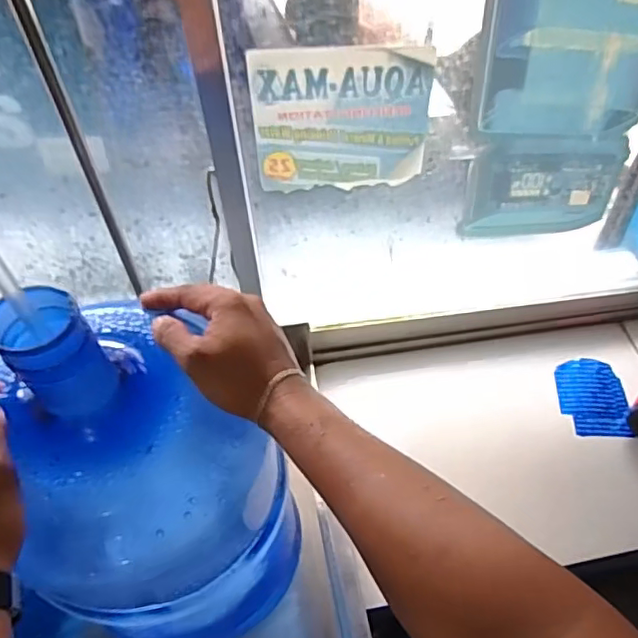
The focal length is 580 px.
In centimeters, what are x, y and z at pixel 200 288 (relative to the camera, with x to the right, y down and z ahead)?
(-9.0, -2.0, 48.2)

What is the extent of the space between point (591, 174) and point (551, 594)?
0.695 meters

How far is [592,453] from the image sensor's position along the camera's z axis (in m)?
0.858

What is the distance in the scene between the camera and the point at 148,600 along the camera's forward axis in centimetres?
48.4

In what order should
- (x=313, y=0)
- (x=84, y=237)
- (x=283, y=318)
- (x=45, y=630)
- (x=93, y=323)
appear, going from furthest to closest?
1. (x=283, y=318)
2. (x=84, y=237)
3. (x=45, y=630)
4. (x=313, y=0)
5. (x=93, y=323)

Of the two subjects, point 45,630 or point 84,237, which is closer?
point 45,630

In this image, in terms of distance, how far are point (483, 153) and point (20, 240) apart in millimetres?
596

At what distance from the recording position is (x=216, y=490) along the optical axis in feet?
1.829

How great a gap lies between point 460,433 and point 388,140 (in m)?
0.487

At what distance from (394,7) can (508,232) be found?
3.367 feet

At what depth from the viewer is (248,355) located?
17.30 inches

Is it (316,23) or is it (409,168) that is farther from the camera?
(409,168)

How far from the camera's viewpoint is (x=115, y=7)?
63.5 centimetres

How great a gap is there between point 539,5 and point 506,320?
0.522 metres

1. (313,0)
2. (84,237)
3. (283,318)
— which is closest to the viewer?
(313,0)

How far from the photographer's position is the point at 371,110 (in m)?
0.697

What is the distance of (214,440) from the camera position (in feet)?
1.844

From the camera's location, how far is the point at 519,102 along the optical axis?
708 mm

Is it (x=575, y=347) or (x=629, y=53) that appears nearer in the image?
(x=629, y=53)

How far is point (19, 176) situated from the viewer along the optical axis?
0.738 metres

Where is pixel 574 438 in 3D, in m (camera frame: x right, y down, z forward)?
(0.417, 0.195, 0.873)

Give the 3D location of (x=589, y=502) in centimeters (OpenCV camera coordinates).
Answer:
(43.4, 29.4, 84.2)

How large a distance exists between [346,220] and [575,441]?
50.1 centimetres
